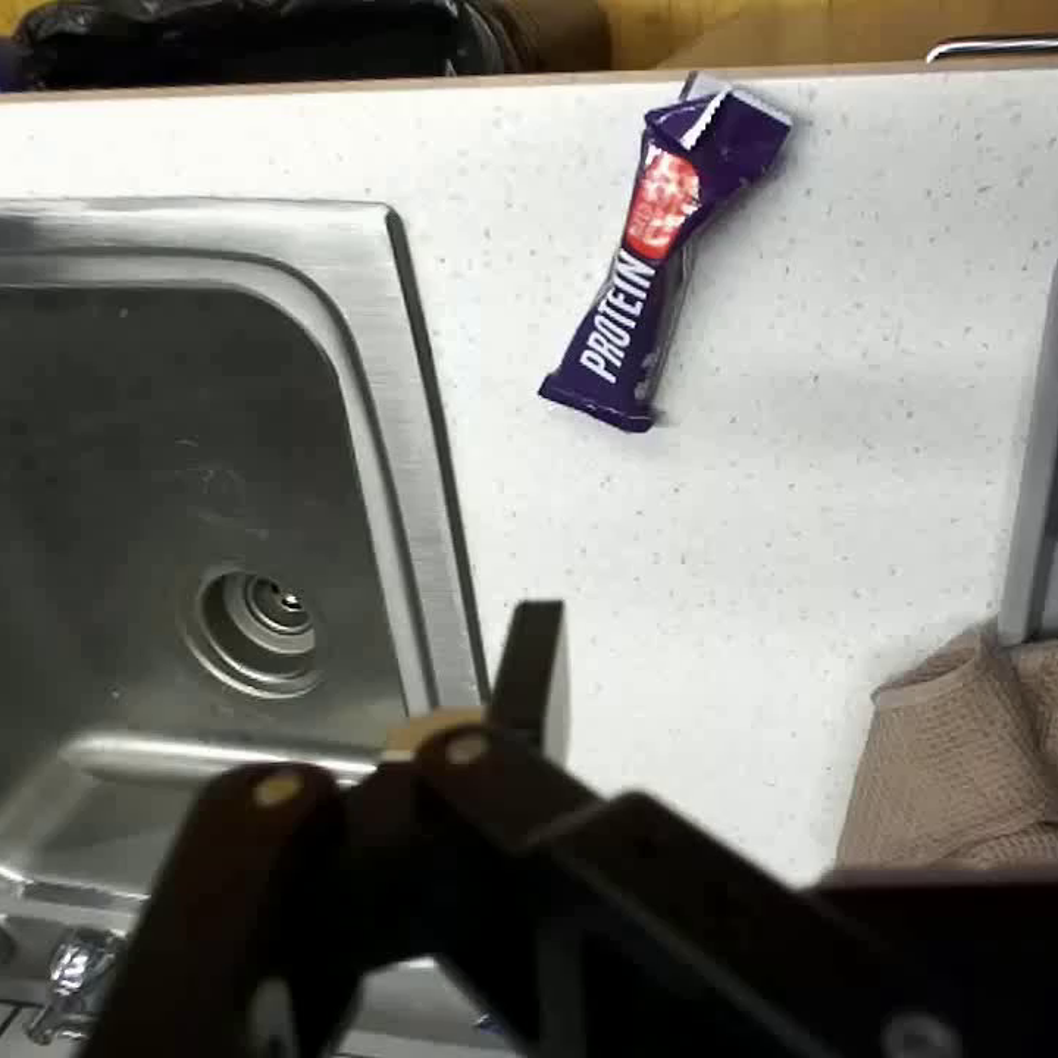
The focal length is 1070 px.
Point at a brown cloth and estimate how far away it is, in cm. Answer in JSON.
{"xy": [967, 757], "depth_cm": 43.9}
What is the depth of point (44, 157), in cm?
46.1
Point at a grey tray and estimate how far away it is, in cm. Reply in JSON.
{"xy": [1038, 487], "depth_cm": 42.8}
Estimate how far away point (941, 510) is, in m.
0.461
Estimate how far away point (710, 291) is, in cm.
43.3
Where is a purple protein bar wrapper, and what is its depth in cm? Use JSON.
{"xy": [645, 265], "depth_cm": 40.1}
